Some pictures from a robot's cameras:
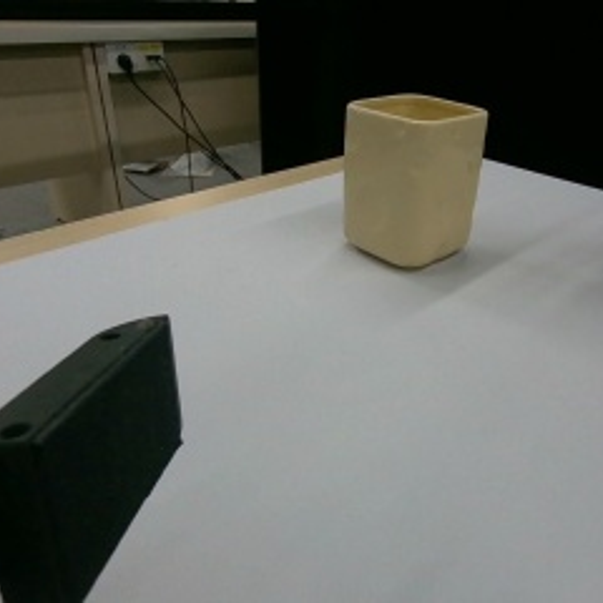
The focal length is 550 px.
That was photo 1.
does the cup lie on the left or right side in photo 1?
Right.

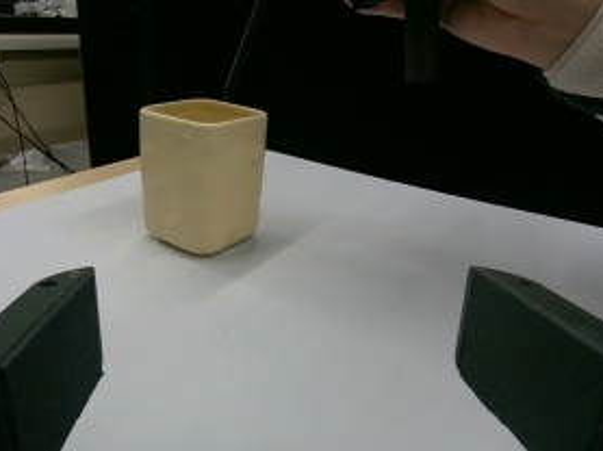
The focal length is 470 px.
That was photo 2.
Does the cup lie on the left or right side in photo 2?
Left.

